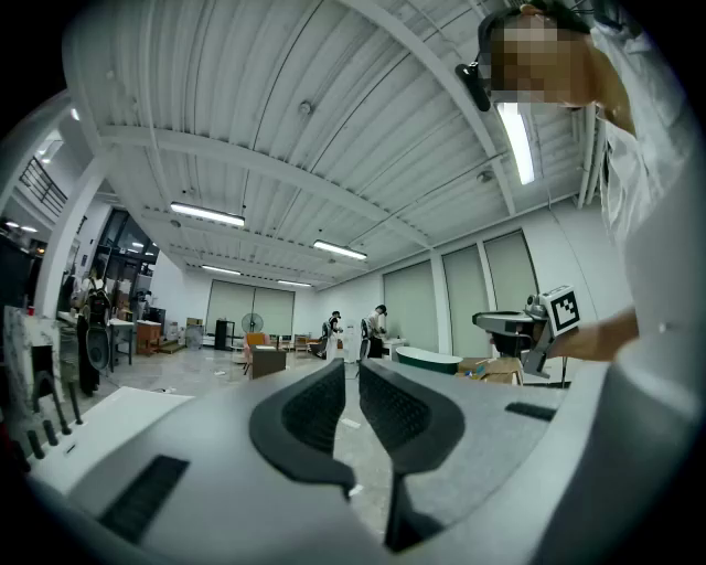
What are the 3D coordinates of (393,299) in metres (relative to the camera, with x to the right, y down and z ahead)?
(1.171, 0.545, 4.522)

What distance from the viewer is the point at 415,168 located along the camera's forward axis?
1.827m

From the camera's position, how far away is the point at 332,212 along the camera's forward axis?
8.945 ft

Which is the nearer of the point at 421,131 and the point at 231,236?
the point at 421,131

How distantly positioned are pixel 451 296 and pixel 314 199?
3.330 metres

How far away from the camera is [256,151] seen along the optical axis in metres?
1.510

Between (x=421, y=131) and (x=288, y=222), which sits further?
(x=288, y=222)

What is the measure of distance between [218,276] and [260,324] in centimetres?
250.3

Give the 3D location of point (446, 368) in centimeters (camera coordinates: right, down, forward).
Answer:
(152.8, 141.8, 228.1)

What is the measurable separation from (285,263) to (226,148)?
4113mm

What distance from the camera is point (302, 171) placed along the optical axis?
184.2 centimetres

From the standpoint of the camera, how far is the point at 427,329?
3.578 metres

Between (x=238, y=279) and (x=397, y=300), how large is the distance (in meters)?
5.836

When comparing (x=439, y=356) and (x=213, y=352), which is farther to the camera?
(x=213, y=352)

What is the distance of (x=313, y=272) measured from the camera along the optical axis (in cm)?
616.5

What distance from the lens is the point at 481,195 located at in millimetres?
2095

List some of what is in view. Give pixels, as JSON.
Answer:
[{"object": "ceiling", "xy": [276, 112]}]

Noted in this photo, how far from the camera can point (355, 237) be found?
3.545m
